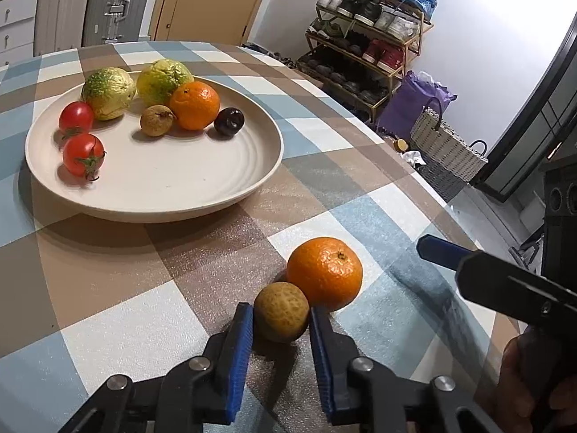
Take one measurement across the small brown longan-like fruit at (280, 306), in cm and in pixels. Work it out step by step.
Real size ≈ 2.9 cm
Edges: (276, 343), (284, 282)
Apparent size = √((284 - 276)² + (343 - 282)²) = 62 px
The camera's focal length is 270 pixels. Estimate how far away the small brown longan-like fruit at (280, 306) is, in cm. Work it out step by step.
Distance = focal length × real size / apparent size = 270 × 2.9 / 62 = 12.6 cm
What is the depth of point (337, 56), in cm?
146.1
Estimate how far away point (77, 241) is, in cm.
12.1
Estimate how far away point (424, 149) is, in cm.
94.7
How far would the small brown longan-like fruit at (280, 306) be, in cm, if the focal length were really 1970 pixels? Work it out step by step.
Distance = focal length × real size / apparent size = 1970 × 2.9 / 62 = 92.1 cm
